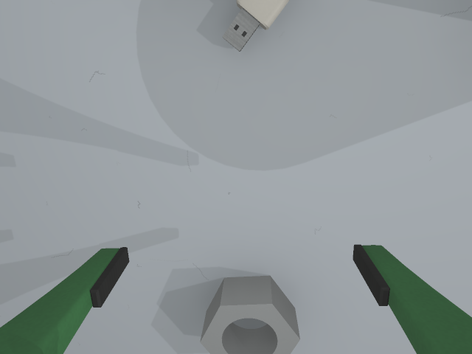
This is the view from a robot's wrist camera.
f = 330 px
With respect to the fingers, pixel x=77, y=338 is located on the left.
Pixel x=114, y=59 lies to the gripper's left.
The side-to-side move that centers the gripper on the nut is 0.5 centimetres to the right.
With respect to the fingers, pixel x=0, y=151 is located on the left.
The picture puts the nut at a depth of 14.1 centimetres.
